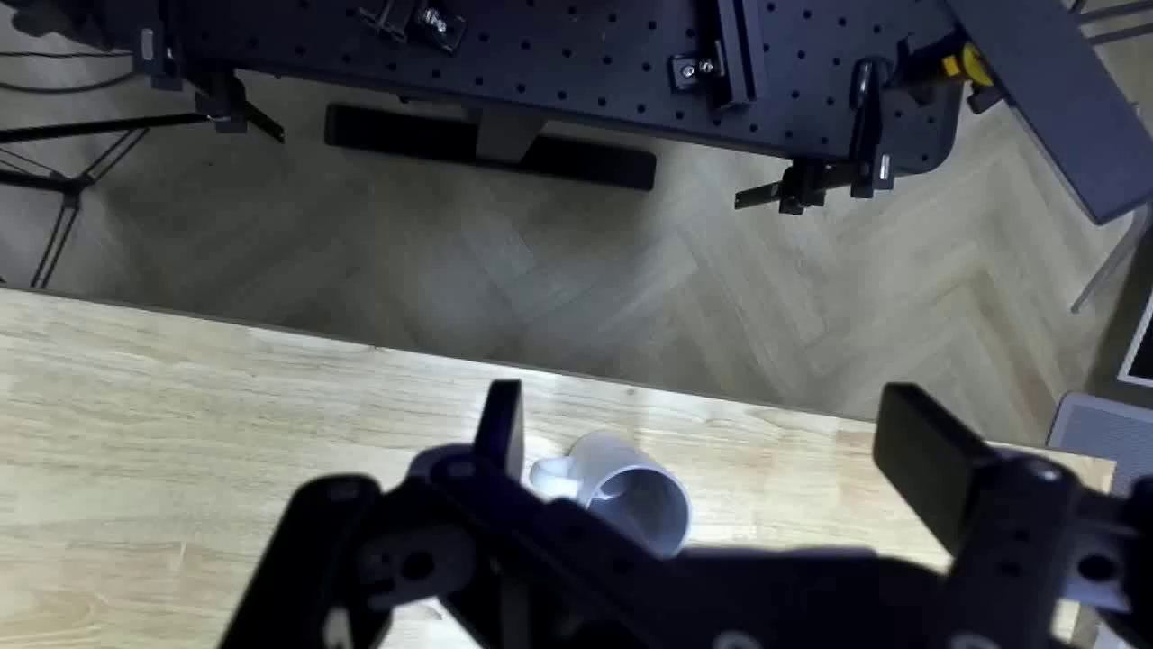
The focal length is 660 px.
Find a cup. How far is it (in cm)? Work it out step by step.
Pixel: (622, 492)
Endpoints: (561, 456), (690, 520)
Size in the image = √((690 - 561)² + (520 - 456)²) = 144 px
True size ≈ 12.1 cm
Depth = focal length · true size / size in the image = 660 · 12.1 / 144 = 55.5 cm
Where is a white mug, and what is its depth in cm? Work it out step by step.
Pixel: (613, 454)
Endpoints: (562, 456), (691, 520)
Size in the image = √((691 - 562)² + (520 - 456)²) = 144 px
True size ≈ 12.1 cm
Depth = focal length · true size / size in the image = 660 · 12.1 / 144 = 55.5 cm
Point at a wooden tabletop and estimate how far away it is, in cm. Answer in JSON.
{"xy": [179, 434], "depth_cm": 54.7}
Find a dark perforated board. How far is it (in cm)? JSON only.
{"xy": [576, 67], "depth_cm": 51.1}
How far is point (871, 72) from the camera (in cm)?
53.0
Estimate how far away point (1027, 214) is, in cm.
144.8
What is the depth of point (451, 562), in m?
0.12
